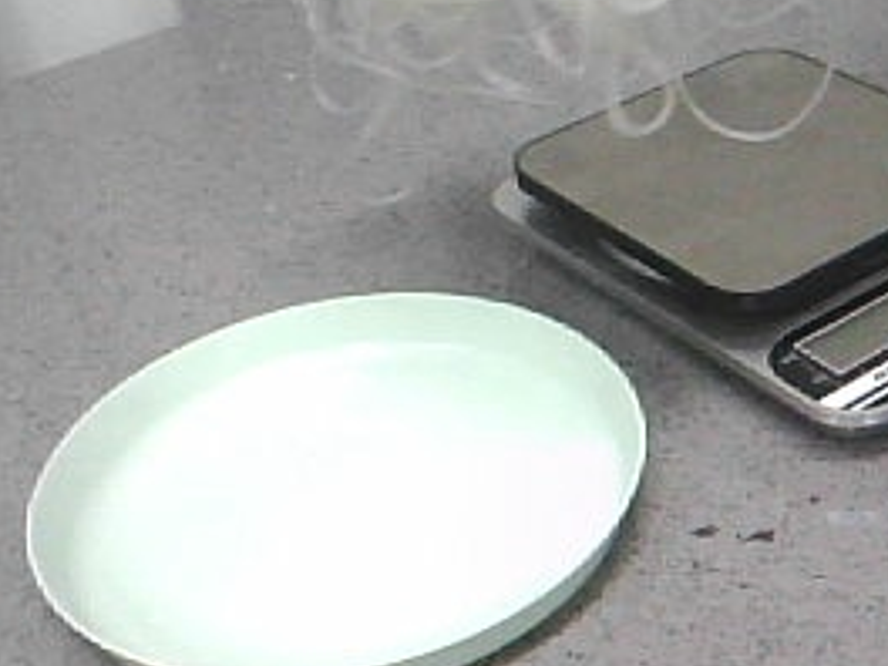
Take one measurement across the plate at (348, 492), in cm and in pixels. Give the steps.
Actual size ≈ 17.8 cm
Opposite edges: (36, 575), (643, 423)
Apparent size = √((643 - 36)² + (575 - 423)²) = 626 px
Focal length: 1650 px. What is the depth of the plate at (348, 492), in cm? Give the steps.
Distance = focal length · actual size / apparent size = 1650 · 17.8 / 626 = 46.9 cm
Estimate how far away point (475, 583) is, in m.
0.466
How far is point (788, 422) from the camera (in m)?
0.525
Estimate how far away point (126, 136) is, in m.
0.723
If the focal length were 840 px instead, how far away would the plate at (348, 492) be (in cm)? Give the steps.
Distance = focal length · actual size / apparent size = 840 · 17.8 / 626 = 23.9 cm
